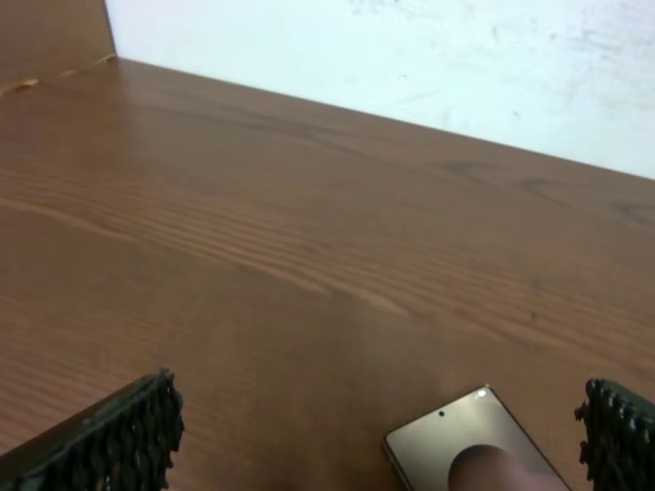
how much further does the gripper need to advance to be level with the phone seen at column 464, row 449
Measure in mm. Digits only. 98
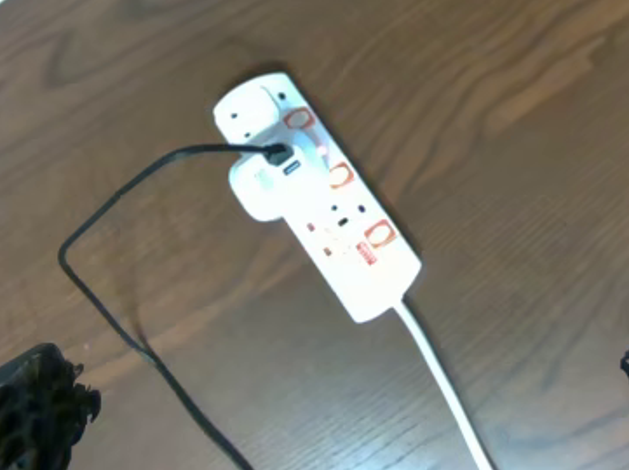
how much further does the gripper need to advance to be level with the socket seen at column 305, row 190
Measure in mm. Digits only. 299
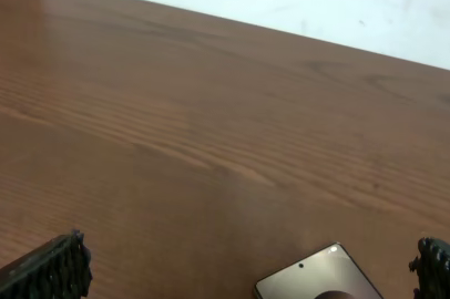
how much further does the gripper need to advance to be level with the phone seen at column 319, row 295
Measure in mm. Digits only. 98
